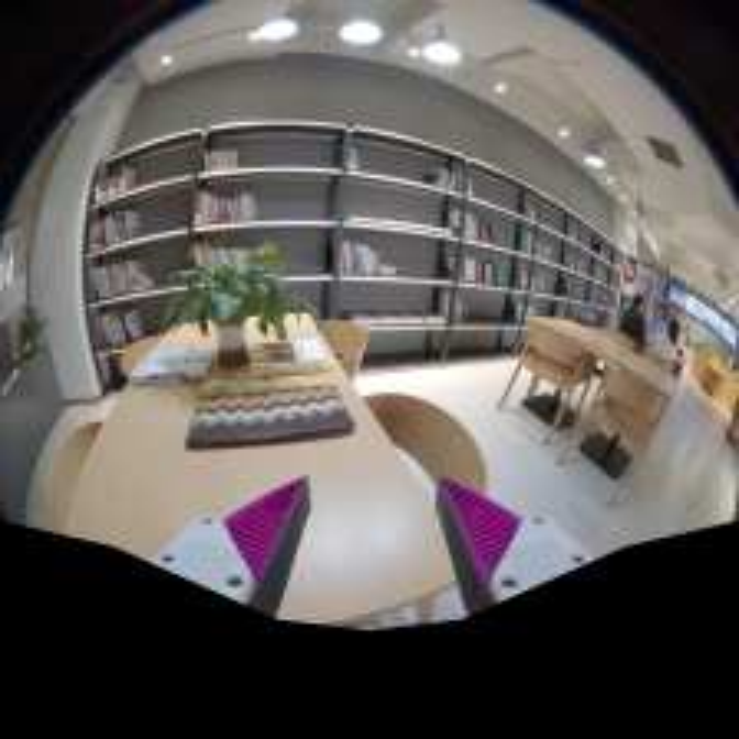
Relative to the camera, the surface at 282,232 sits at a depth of 2.04 m.
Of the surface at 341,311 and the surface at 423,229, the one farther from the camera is the surface at 341,311.
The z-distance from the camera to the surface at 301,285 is 2.29 m.
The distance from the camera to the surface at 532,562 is 0.07 m.
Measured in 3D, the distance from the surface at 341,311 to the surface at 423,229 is 1.01 m.
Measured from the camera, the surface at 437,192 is 2.08 m away.
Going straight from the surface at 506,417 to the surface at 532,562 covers 2.20 m.
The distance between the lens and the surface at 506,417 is 2.01 m.
